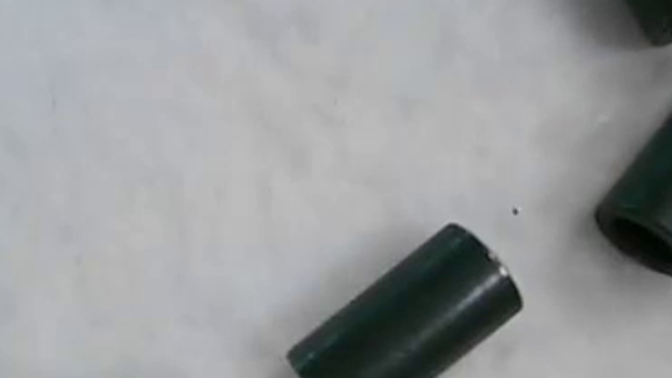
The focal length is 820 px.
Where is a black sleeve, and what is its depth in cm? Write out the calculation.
Location: (406, 331)
Opposite edges: (373, 285), (440, 371)
Apparent size = √((440 - 373)² + (371 - 285)²) = 109 px
Physical size ≈ 1.9 cm
Depth = focal length · physical size / apparent size = 820 · 1.9 / 109 = 14.3 cm
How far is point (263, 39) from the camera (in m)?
0.158
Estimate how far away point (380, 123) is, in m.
0.155
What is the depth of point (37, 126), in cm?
16.2
